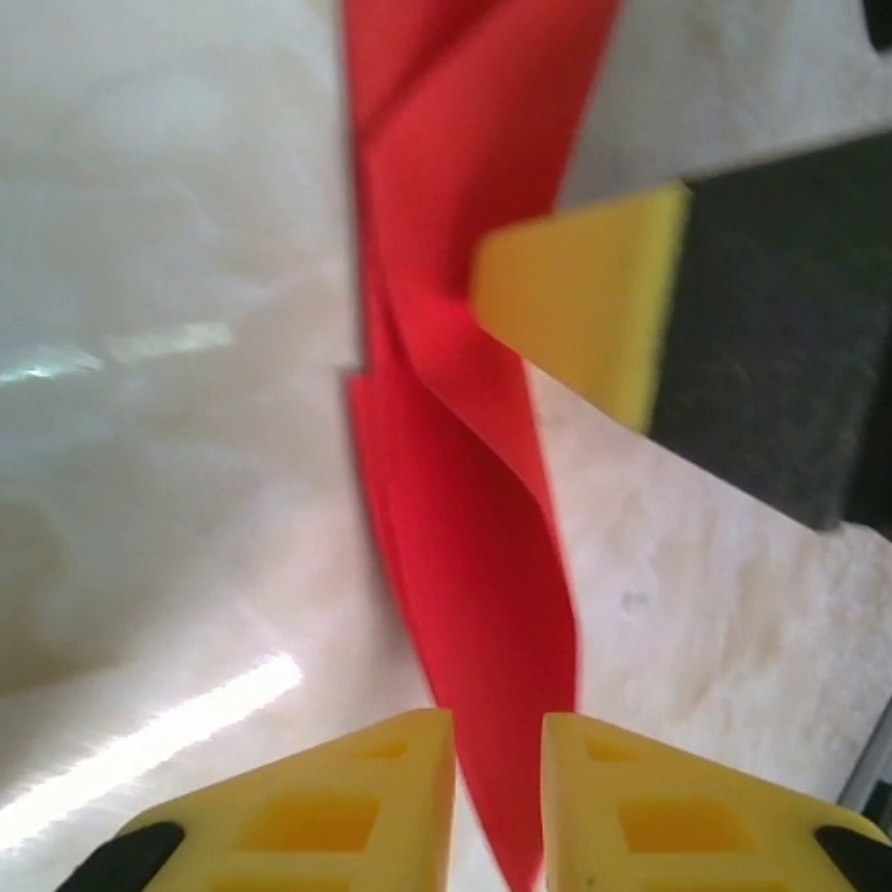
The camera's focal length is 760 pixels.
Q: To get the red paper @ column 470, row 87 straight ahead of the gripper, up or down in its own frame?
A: up
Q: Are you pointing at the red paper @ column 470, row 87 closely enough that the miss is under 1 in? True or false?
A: false
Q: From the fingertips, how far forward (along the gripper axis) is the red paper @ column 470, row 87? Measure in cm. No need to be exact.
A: 8 cm
